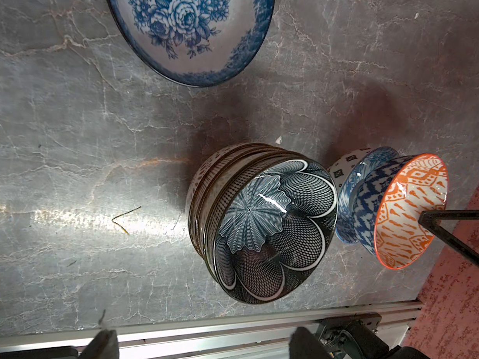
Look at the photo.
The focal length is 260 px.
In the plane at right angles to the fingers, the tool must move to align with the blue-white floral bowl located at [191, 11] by 1cm to the left and 12cm up.
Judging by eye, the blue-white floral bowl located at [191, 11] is 21cm from the camera.
